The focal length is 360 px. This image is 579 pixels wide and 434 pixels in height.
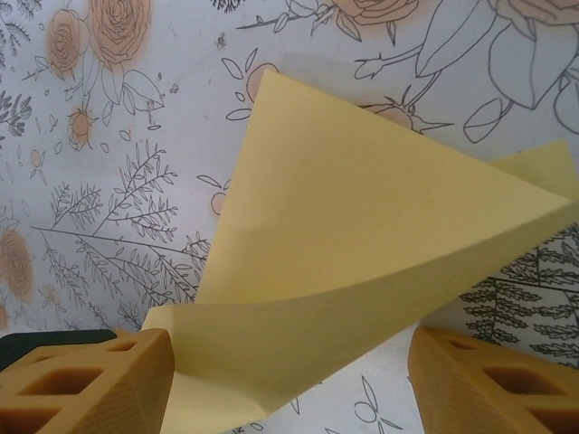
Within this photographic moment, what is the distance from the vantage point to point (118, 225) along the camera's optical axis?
158 mm

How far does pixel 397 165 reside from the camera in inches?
3.40

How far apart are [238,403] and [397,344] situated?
48mm

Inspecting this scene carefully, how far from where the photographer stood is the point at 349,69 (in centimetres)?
9.3

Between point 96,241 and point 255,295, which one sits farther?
point 96,241

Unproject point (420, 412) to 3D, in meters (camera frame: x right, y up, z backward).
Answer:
(0.033, -0.050, -0.090)

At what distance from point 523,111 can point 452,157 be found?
0.016 m

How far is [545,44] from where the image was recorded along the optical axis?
0.234 feet

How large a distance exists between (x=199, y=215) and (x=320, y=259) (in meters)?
0.053

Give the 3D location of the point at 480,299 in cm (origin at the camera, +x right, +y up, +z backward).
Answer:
(4.5, -2.0, -8.4)

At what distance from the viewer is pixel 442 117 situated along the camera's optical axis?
0.083m

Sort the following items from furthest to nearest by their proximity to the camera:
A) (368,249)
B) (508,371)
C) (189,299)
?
1. (189,299)
2. (368,249)
3. (508,371)

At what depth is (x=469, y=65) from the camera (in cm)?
7.9

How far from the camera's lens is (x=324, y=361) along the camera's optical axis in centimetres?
9.5

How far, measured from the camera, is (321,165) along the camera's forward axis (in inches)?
3.82

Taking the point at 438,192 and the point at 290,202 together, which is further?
the point at 290,202

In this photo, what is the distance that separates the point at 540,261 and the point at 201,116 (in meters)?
0.107

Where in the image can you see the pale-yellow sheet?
(362,218)
